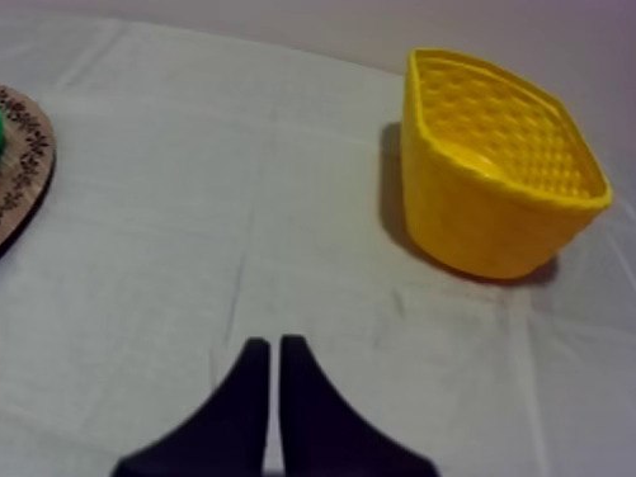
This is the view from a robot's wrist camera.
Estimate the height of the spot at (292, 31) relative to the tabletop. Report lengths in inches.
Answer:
0.9
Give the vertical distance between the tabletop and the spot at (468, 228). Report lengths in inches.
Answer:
2.0
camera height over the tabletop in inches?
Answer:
10.5
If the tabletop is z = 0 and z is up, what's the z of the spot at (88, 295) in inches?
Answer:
0.0
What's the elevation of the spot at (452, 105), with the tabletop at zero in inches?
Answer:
2.0
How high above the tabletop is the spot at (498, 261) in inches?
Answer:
1.1
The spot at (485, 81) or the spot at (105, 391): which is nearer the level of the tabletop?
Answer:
spot at (105, 391)
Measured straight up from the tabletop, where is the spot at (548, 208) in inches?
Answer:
3.7
